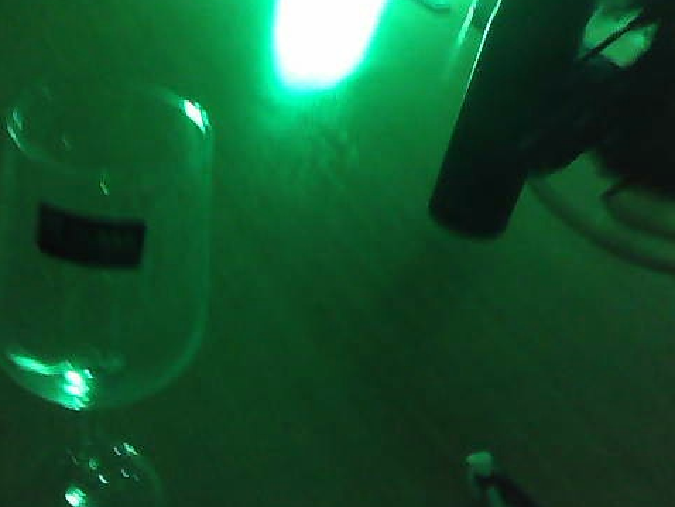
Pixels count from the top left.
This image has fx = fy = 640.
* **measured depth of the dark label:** 0.177 m
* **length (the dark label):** 0.029 m
